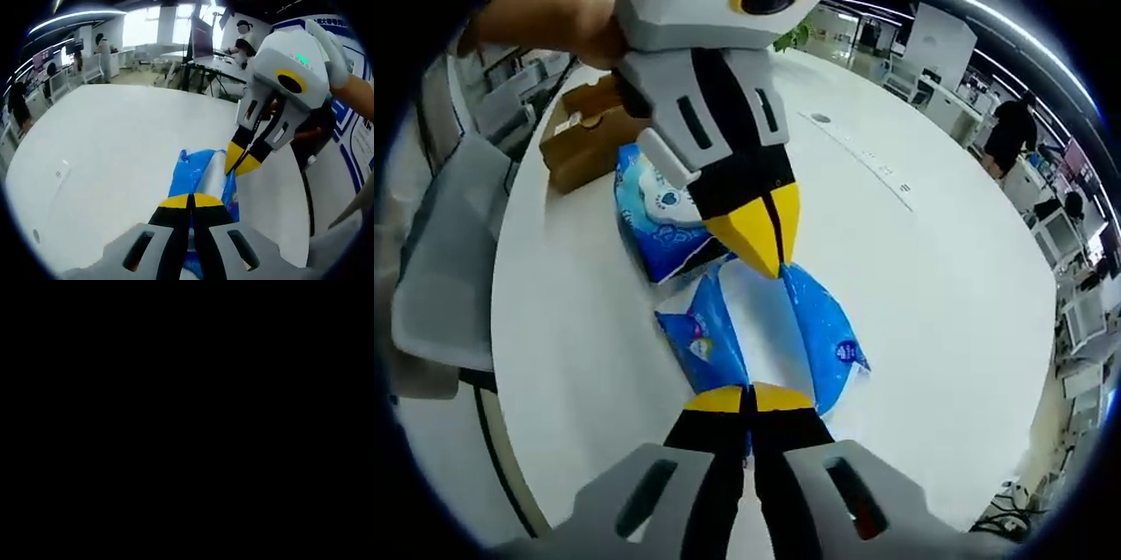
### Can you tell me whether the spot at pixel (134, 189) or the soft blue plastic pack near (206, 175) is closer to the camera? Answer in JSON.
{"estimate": "soft blue plastic pack near (206, 175)"}

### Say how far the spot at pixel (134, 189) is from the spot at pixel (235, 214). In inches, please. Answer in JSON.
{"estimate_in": 6.3}

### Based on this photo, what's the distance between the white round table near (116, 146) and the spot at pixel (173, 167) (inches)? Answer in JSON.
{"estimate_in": 5.4}

